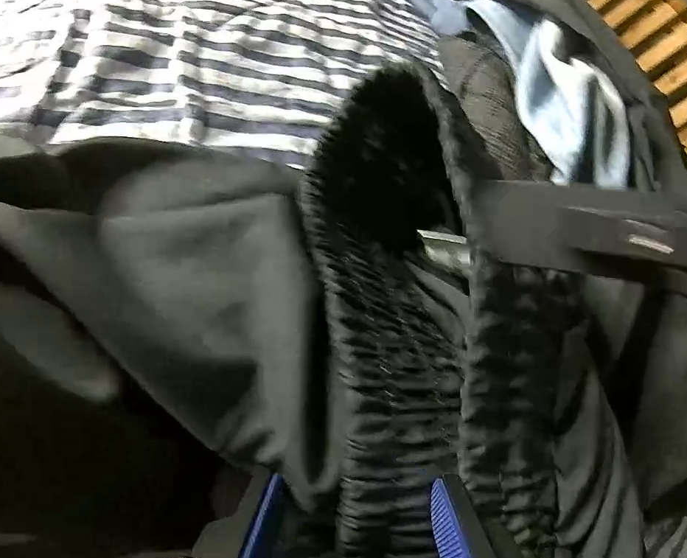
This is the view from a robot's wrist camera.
Q1. Which is closer to where the photo was taken from, the spot at (70, 452) or the spot at (340, 146)? Reply in plain English.
A1. Looking at the spot at (70, 452) and the spot at (340, 146), what sits nearer the lens is the spot at (70, 452).

Q2. Can you tell me which is farther away, the spot at (194, 68) or the spot at (382, 77)? Reply in plain English.
A2. In terms of distance to the camera, between the spot at (194, 68) and the spot at (382, 77) the larger belongs to the spot at (194, 68).

Q3. What distance separates the spot at (308, 557) from the camera? Reply in plain English.
A3. Along the camera's viewing axis, the spot at (308, 557) is 14 centimeters out.

Q4. For this image, determine the depth of the spot at (18, 169). Reply in plain English.
A4. In this image, the depth of the spot at (18, 169) is roughly 12 centimeters.

Q5. What's the spatial distance between the spot at (382, 77) and the spot at (194, 68)? Reply in plain English.
A5. As the crow flies, the spot at (382, 77) to the spot at (194, 68) is 13 centimeters.

Q6. does the spot at (47, 172) exceed 9.2 centimeters in distance from the camera
A6. yep

Q7. how far is the spot at (47, 172) from the spot at (340, 146) in real life
Reply in plain English.
A7. Taking depth into account, the spot at (340, 146) and the spot at (47, 172) are 10 centimeters apart.

